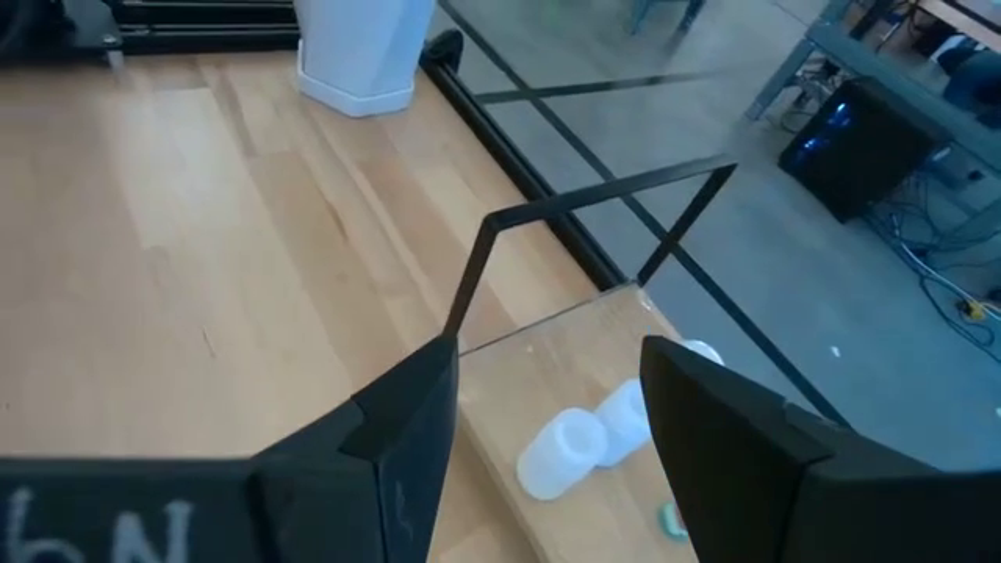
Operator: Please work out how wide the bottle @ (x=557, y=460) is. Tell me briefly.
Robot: 3.2 centimetres
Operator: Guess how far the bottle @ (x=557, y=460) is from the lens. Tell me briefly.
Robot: 26.3 centimetres or so.
